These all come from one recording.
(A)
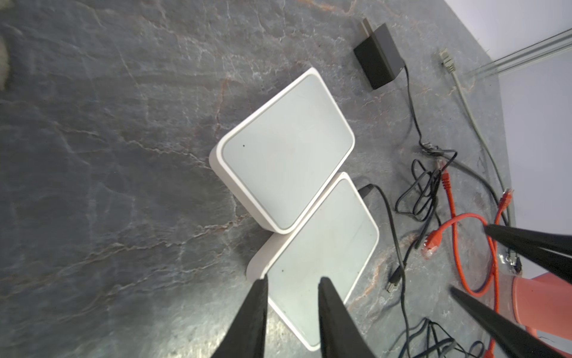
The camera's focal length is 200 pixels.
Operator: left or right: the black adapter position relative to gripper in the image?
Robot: right
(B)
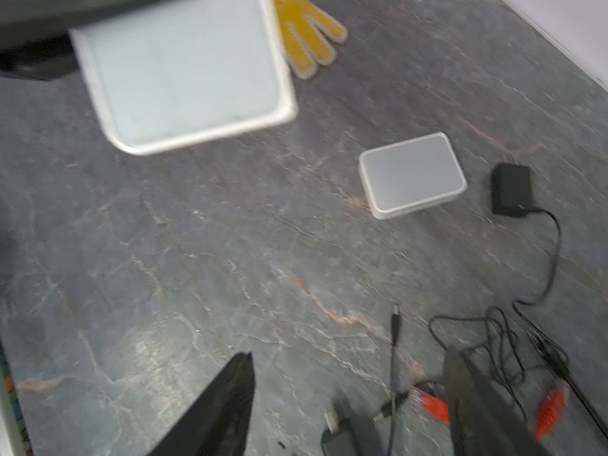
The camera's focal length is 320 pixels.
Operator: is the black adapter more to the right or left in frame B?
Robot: right
